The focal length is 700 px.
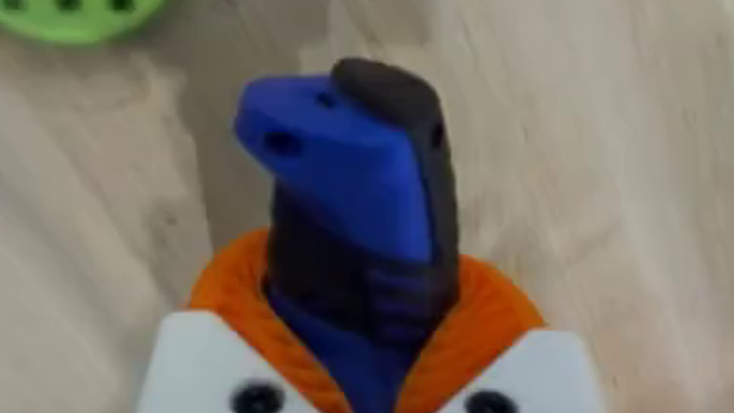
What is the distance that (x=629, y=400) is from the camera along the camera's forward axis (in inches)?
17.33

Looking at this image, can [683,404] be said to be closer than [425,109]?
No

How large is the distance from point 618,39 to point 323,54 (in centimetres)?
15.3

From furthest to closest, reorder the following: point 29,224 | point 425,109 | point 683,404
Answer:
point 683,404, point 29,224, point 425,109

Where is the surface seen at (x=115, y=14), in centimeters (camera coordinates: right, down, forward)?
(-9.5, -7.2, 26.1)

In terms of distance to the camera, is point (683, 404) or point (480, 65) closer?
point (480, 65)

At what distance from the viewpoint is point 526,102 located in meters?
0.35

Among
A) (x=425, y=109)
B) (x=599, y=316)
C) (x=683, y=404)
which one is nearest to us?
(x=425, y=109)

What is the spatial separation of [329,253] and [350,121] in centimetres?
3.2

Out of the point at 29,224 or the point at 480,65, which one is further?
the point at 480,65

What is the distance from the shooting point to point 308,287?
0.17 metres

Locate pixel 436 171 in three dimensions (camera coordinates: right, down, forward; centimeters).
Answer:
(1.6, -0.8, 15.7)

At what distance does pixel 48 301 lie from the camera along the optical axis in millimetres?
305

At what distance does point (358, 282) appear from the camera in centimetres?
16.4

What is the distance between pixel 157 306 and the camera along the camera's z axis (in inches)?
12.67

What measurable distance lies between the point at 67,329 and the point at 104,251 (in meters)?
0.04

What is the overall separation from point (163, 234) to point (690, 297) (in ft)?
1.02

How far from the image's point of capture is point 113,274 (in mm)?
310

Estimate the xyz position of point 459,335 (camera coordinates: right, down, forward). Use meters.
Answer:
(0.022, 0.030, 0.164)

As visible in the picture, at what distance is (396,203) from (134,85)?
17.7 cm

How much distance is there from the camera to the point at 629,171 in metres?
0.38

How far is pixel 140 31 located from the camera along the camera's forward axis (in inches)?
11.14

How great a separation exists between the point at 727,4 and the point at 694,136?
70 millimetres
